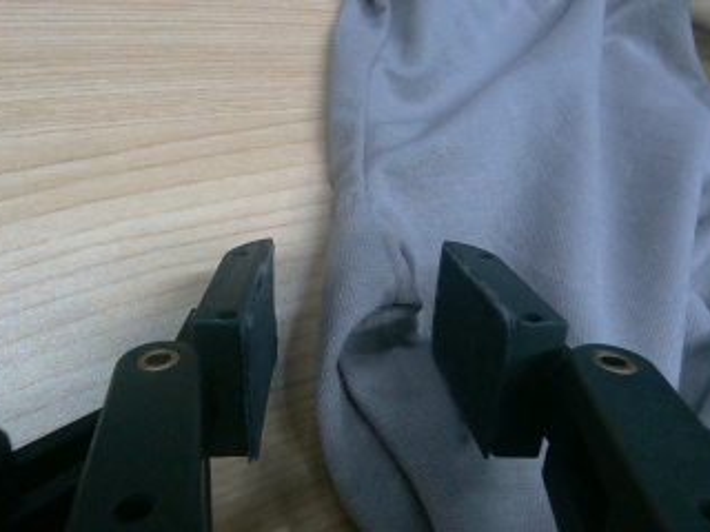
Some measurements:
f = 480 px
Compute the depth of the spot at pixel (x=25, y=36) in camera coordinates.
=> 13.9cm.
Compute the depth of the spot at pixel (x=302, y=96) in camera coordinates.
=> 16.2cm.
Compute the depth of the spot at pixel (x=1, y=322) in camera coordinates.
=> 9.5cm.
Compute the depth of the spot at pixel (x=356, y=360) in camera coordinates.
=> 9.3cm.
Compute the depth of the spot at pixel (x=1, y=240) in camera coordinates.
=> 10.4cm.
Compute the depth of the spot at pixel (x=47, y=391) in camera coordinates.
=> 9.1cm.
